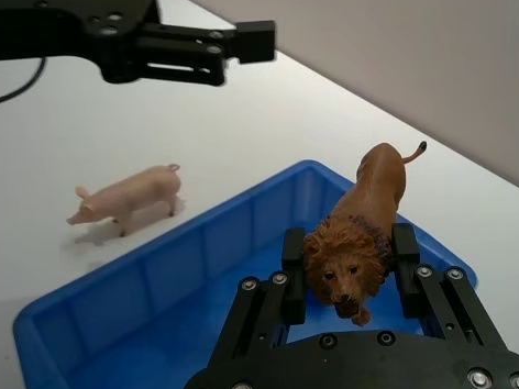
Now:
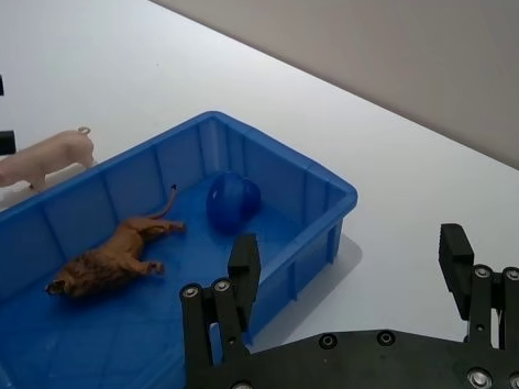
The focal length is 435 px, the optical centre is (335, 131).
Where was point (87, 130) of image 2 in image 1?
[176, 167]
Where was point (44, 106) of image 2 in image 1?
[125, 128]
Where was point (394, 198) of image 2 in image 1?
[493, 271]
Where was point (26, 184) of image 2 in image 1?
[112, 218]
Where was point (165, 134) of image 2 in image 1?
[263, 184]
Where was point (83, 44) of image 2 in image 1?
hidden
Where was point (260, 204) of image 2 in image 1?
hidden
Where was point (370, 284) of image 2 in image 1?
hidden
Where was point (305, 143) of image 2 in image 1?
hidden
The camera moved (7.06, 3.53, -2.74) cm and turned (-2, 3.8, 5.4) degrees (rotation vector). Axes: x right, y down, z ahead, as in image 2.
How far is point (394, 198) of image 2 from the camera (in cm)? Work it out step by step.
Same point in image 1: (493, 271)
Lens distortion: small
Without the rotation = (493, 271) rotated by (2, -3.8, -5.4) degrees = (471, 238)
Parallax in x = 471 − 394 = 77 px
Pixels from centre = 471 − 335 = 136 px
Depth = (focal length × move right − pixels from centre × move ahead) / parallax = (435 × 7.06 − 136 × (-2.74)) / 77 = (3071.1 − (-372.64)) / 77 = 3443.74 / 77 = 44.7 cm
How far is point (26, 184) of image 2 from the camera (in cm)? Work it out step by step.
Same point in image 1: (112, 218)
Lens distortion: small
Without the rotation = (112, 218) rotated by (2, -3.8, -5.4) degrees = (85, 228)
Parallax in x = 85 − 26 = 59 px
Pixels from centre = 85 − 335 = -250 px
Depth = (focal length × move right − pixels from centre × move ahead) / parallax = (435 × 7.06 − (-250) × (-2.74)) / 59 = (3071.1 − 685) / 59 = 2386.1 / 59 = 40.4 cm
